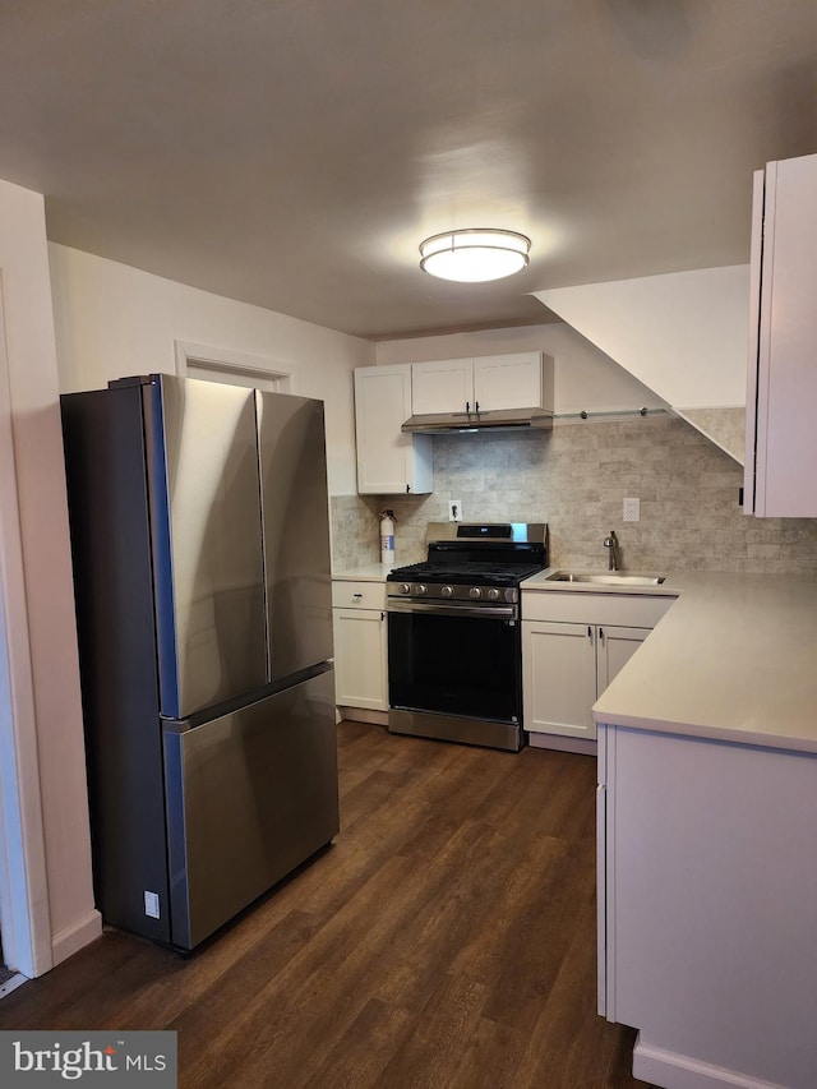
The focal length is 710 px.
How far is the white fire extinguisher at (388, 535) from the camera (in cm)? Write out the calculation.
Opposite edges: (388, 510), (388, 565)
Real span ≈ 35.9 cm
Apparent span = 565 − 510 = 55 px
Distance from the camera = focal length × real span / apparent span = 710 × 35.9 / 55 = 463.4 cm
